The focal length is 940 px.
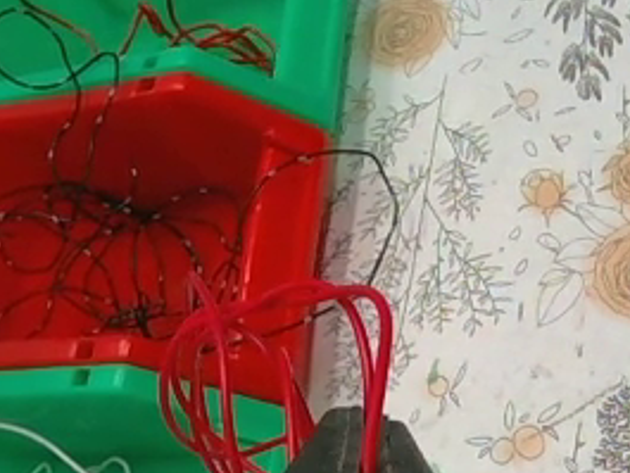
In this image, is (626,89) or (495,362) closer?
(495,362)

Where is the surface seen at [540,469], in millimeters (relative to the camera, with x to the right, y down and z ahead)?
(80, 82, 318)

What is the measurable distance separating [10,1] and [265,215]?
19.9 cm

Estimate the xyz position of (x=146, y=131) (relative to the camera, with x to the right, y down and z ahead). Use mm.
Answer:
(-68, -42, 392)

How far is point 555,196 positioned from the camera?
37.0cm

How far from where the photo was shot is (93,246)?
44.4 cm

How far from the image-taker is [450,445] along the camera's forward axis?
336 millimetres

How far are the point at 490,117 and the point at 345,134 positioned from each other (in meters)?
0.067

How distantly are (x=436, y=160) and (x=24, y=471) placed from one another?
21.3cm

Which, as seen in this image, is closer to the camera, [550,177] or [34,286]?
[550,177]

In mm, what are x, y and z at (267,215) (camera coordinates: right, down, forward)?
(-18, -8, 366)

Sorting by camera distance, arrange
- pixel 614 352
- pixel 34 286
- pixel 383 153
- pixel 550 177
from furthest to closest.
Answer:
1. pixel 34 286
2. pixel 383 153
3. pixel 550 177
4. pixel 614 352

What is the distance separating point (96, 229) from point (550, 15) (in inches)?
8.93

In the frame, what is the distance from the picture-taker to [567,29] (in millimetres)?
407

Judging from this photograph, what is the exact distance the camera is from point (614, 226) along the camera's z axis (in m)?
0.353

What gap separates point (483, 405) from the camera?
33.9cm

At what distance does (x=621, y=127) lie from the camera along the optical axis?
1.224ft

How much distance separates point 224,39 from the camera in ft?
1.555

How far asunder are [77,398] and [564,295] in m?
0.181

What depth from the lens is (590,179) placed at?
367mm

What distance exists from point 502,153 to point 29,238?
220mm

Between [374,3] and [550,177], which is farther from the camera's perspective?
[374,3]

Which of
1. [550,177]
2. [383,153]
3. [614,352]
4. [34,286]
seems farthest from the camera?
[34,286]
